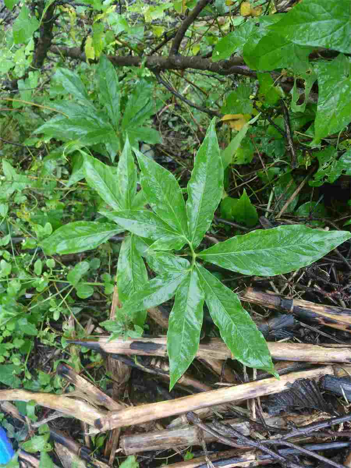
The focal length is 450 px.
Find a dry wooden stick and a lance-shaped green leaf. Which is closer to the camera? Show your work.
Dry wooden stick: pixel (205, 399), depth ≈ 56.1 cm
Lance-shaped green leaf: pixel (205, 187), depth ≈ 48.9 cm
Comparison: 48.9 < 56.1
Answer: lance-shaped green leaf
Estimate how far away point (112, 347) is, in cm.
63.5
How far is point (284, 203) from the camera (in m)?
0.632
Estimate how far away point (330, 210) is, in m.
0.629
